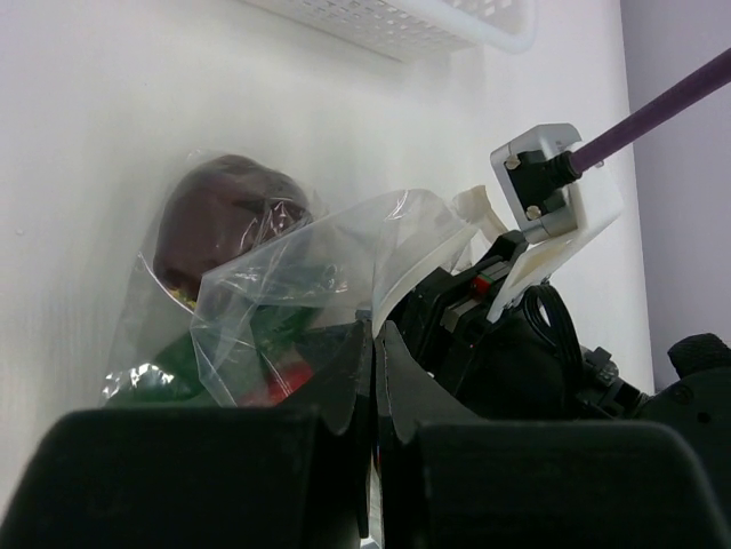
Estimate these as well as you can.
Prompt: I'm trying to figure out if the surface at (290, 143) or the surface at (139, 244) is closer to the camera. Which?
Response: the surface at (139, 244)

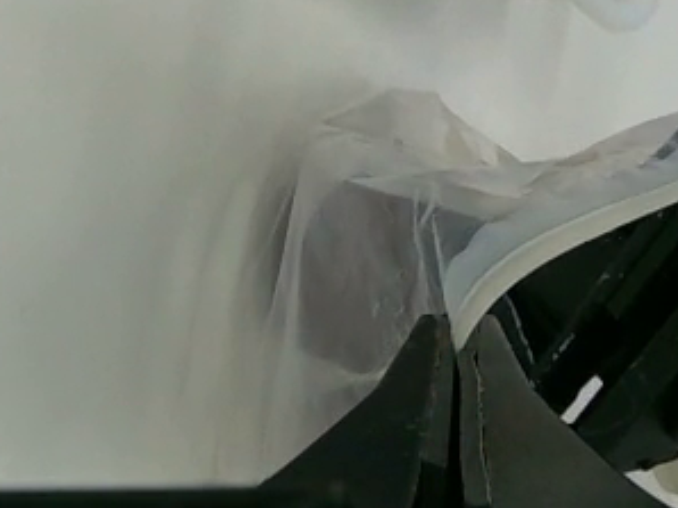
Prompt: I'm trying to figure out if the surface at (349, 92) or the surface at (358, 454) is closer to the camera. Which?
Response: the surface at (358, 454)

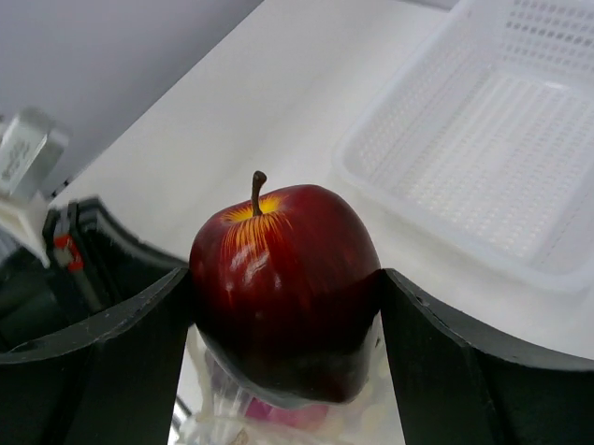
Prompt: I'm trying to figure out if the surface at (186, 49) or the surface at (196, 224) is closer to the camera. Which?
Response: the surface at (196, 224)

